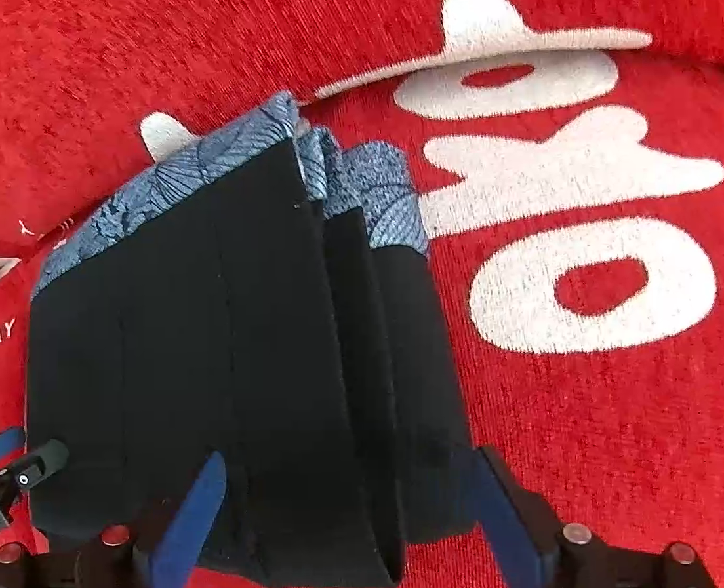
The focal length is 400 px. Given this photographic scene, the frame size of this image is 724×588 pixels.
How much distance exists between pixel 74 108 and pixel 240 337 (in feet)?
0.74

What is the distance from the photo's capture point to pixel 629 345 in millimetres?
152

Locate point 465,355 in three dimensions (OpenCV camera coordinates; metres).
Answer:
(0.048, 0.027, 0.179)

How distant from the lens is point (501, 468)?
0.10 metres

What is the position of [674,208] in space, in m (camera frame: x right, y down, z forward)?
(0.159, -0.050, 0.158)

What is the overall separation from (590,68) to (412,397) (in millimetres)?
224

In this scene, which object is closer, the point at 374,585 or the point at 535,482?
the point at 374,585

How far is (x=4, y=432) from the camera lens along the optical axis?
21.5 cm

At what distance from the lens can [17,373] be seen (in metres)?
0.41

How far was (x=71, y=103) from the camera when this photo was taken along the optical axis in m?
0.21

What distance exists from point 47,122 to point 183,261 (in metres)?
0.20

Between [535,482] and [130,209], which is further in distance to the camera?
[130,209]

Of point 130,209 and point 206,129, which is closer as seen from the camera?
point 130,209

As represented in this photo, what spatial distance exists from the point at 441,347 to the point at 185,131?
0.21 metres

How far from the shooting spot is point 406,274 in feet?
0.51

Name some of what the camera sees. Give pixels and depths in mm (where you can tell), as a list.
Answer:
- red back cushion (159,0)
- pants (224,328): 155 mm

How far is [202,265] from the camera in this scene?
16.6cm

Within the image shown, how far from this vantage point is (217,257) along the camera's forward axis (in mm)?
163
